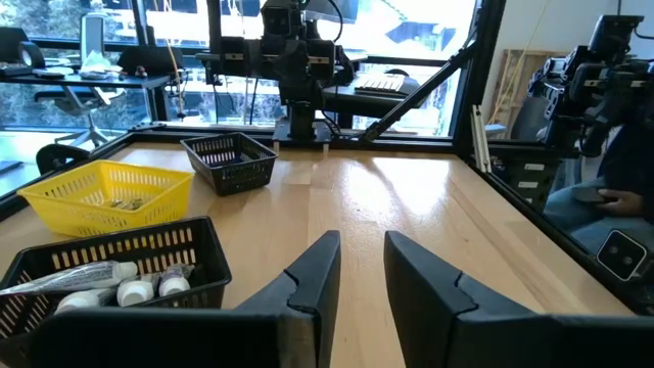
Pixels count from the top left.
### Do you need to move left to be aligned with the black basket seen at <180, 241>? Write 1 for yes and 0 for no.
1

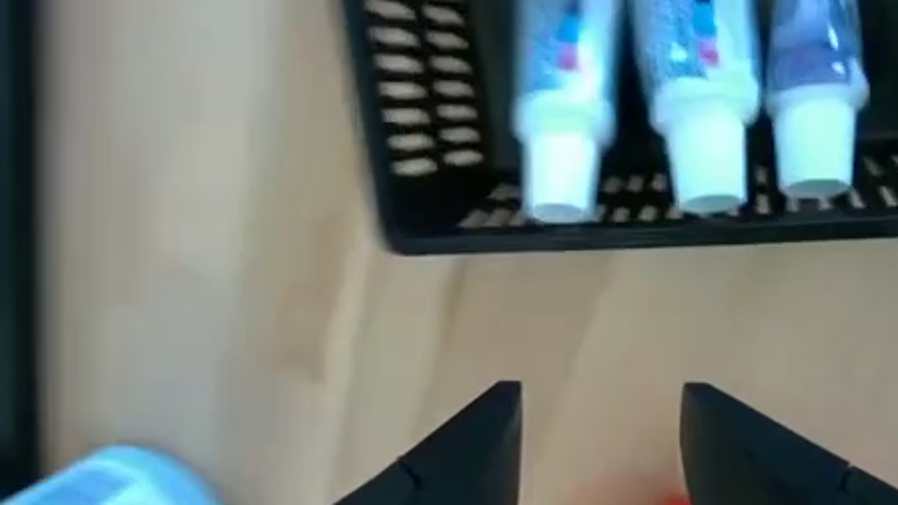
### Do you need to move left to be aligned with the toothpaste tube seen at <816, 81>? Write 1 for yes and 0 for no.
0

